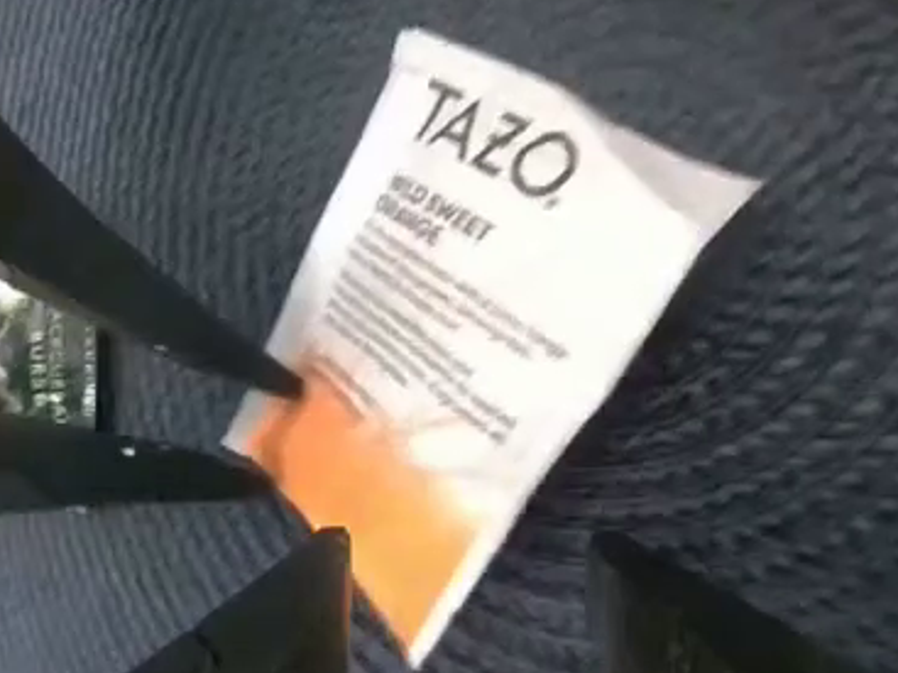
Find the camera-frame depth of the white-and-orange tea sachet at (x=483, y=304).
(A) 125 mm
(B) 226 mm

(A)

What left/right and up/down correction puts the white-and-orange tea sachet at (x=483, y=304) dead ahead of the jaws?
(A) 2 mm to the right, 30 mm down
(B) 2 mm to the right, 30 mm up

(B)

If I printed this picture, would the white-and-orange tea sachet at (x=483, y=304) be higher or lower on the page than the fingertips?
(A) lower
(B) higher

(B)

